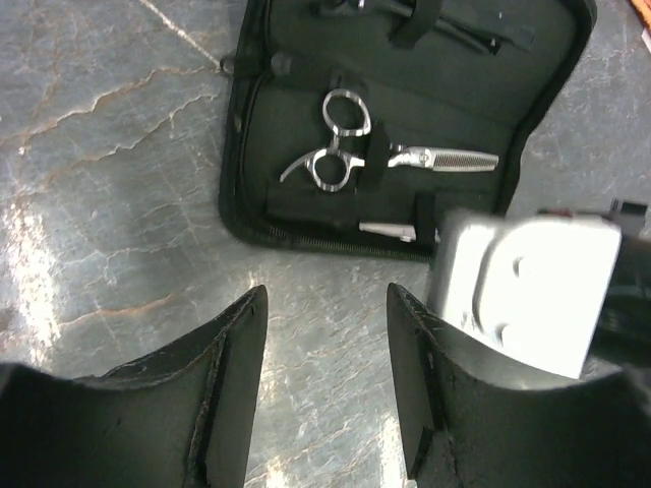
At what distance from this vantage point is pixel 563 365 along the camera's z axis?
0.114 meters

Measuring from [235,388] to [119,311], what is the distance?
0.122 meters

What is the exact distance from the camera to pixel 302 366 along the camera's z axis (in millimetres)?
243

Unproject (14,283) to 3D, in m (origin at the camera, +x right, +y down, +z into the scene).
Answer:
(-0.138, 0.016, 0.171)

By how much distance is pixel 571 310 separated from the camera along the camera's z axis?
11.0 centimetres

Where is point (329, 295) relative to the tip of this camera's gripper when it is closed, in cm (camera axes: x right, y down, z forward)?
(0.0, 1.2, 9.7)

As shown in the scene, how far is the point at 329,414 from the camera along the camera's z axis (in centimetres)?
25.6

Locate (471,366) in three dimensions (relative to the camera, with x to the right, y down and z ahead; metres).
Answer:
(0.028, 0.024, 0.079)

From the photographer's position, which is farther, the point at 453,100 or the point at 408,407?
the point at 453,100

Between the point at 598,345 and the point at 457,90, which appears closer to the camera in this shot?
the point at 598,345

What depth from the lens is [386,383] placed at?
0.276 m

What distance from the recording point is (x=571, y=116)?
0.343m

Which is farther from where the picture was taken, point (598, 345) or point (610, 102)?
point (610, 102)

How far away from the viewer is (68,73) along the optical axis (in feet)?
0.565

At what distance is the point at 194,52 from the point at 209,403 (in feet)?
0.583

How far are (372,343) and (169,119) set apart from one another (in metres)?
0.181

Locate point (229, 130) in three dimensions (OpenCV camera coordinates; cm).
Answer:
(-5.3, -6.0, 20.7)

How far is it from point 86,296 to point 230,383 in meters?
0.128

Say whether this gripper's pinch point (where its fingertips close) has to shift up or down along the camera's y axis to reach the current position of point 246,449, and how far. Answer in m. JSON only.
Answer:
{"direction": "down", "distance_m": 0.040}

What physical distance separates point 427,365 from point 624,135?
421mm

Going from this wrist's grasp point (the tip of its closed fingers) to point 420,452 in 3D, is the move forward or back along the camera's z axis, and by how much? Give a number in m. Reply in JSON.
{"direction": "back", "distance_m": 0.056}

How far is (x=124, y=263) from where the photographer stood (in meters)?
0.191

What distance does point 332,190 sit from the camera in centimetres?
23.6

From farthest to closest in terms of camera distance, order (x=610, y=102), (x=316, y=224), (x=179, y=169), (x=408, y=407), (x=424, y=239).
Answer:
(x=610, y=102), (x=424, y=239), (x=316, y=224), (x=179, y=169), (x=408, y=407)

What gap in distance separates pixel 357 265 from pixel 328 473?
0.455 feet

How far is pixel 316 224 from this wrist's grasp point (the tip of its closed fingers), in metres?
0.092

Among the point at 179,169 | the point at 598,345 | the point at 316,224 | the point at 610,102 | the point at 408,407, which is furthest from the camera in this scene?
the point at 610,102
